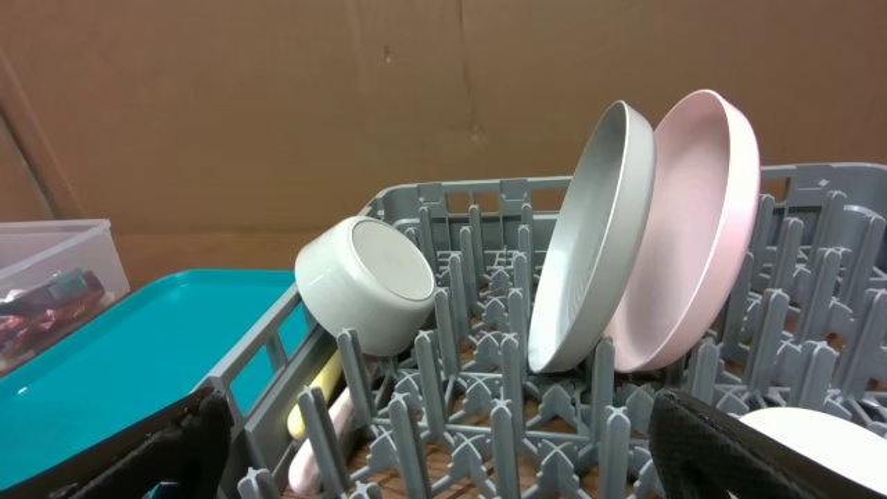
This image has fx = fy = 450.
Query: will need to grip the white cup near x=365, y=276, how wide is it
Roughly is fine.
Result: 4 inches
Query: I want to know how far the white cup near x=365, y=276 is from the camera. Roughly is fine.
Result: 12 inches
